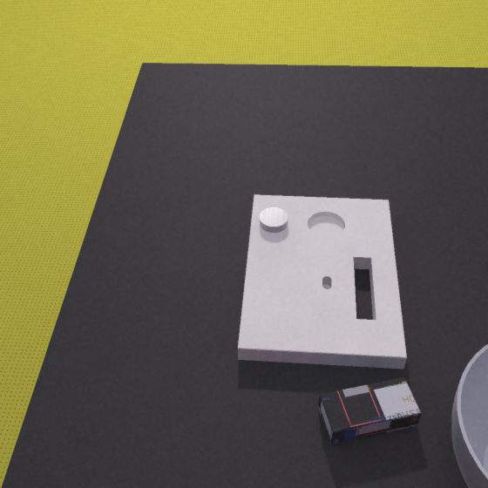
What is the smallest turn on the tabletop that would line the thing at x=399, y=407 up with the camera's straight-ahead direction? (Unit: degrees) 79
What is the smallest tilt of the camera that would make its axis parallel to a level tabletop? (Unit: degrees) 45
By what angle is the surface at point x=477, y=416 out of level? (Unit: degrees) 52
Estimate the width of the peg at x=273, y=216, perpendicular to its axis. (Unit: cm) 2
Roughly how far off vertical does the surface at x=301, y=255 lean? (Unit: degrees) 90
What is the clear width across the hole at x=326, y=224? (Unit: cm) 3
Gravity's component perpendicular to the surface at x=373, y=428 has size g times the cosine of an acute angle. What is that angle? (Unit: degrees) 89
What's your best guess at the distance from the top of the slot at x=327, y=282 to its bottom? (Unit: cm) 1
